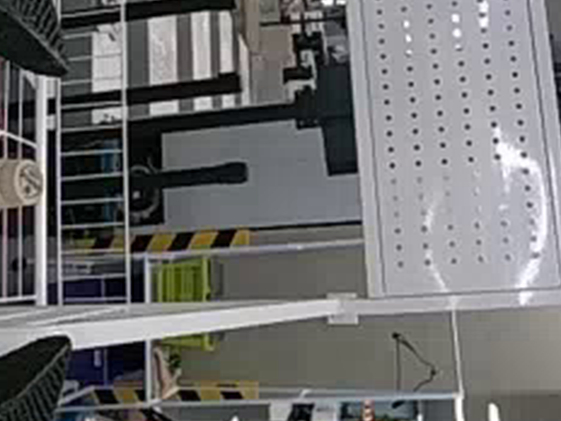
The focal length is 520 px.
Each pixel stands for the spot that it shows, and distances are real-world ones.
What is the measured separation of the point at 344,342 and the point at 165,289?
2.324 feet

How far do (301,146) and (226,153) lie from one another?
338 millimetres

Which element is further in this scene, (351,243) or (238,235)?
(238,235)

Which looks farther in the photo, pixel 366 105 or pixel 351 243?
pixel 351 243

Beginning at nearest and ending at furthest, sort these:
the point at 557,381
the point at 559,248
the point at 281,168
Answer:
the point at 559,248, the point at 557,381, the point at 281,168

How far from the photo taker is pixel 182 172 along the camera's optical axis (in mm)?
1767

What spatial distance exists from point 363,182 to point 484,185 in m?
0.115

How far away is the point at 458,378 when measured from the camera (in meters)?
1.830

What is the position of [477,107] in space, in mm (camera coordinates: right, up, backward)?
(192, 101, -513)

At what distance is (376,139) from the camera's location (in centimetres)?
52.1

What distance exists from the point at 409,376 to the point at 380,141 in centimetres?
163.3

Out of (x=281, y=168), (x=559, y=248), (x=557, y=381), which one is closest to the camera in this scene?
(x=559, y=248)

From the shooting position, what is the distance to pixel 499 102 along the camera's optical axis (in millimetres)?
512

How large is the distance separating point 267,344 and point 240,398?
0.737 feet

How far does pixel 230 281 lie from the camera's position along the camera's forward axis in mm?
2133

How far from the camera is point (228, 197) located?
7.423ft

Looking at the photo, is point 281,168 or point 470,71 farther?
point 281,168

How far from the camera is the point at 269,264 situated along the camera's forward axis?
2.105 meters

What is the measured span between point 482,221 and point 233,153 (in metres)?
1.877

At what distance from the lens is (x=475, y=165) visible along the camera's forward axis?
0.507 metres

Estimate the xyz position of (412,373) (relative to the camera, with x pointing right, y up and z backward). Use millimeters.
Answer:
(488, -607, -1953)

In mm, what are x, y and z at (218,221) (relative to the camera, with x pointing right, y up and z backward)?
(-267, -46, -2246)

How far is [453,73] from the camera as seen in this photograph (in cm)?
52.0
